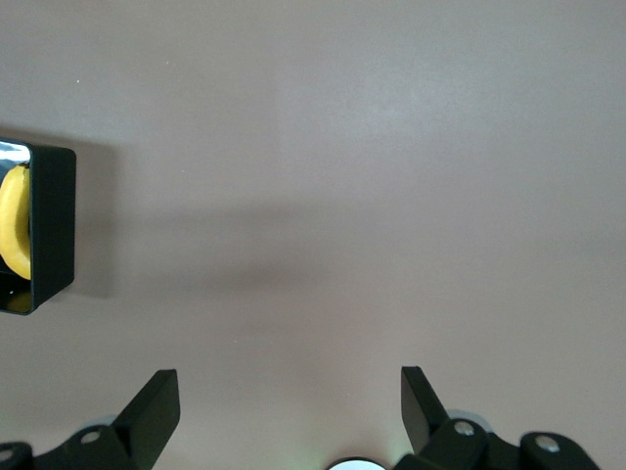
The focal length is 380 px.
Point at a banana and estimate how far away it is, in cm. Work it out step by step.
Position in the image: (12, 224)
Edge pixels: (15, 165), (15, 272)
Size in the image = 272 - 165 = 107 px
Real size ≈ 15.1 cm
Depth = focal length · real size / size in the image = 380 · 15.1 / 107 = 53.6 cm
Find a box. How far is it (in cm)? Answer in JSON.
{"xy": [55, 230], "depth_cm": 54.8}
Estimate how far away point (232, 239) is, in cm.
60.2
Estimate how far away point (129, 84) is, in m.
0.555
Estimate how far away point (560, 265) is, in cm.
58.4
